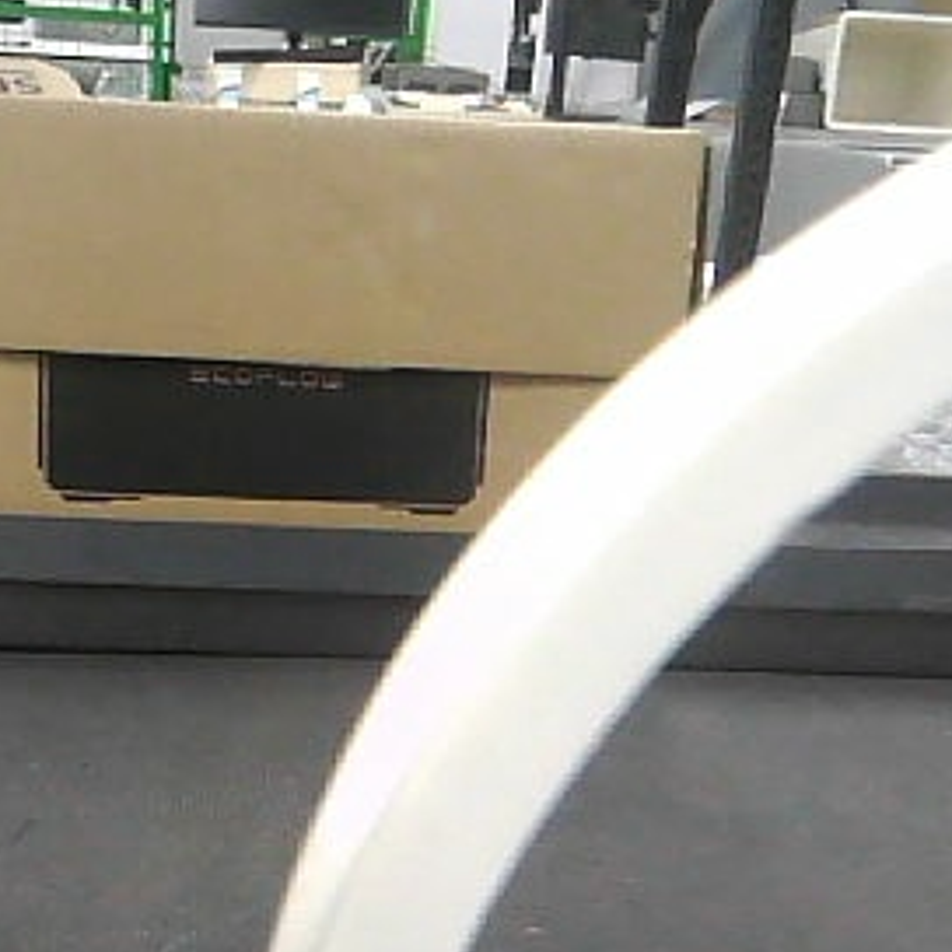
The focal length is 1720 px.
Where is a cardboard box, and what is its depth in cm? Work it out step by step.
Pixel: (134, 313)
Edge pixels: (245, 520), (264, 115)
Span in pixels = √((264 - 245)² + (520 - 115)²) = 405 px
Actual span ≈ 21.8 cm
Depth = focal length · actual span / span in pixels = 1720 · 21.8 / 405 = 92.6 cm
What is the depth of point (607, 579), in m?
0.082
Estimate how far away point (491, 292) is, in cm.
94.8
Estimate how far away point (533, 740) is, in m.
0.084
